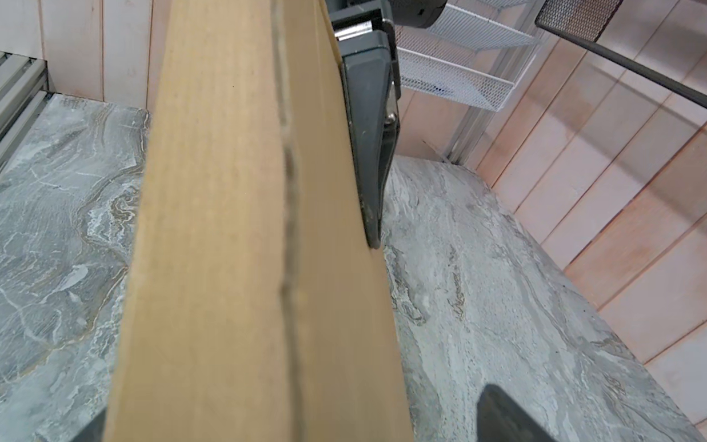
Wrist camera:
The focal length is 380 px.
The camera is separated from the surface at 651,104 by 54 cm.
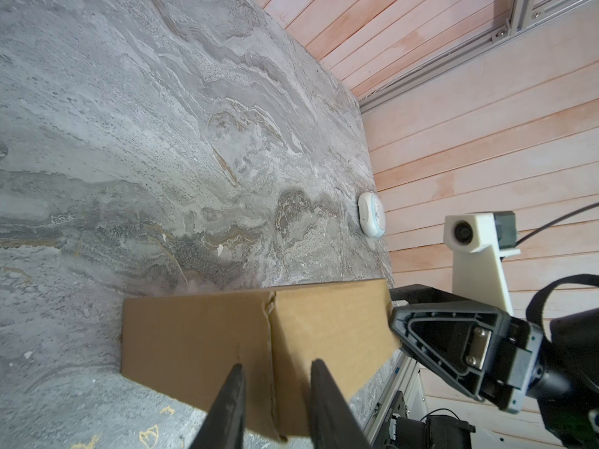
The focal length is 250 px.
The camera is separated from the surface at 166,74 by 25 cm.
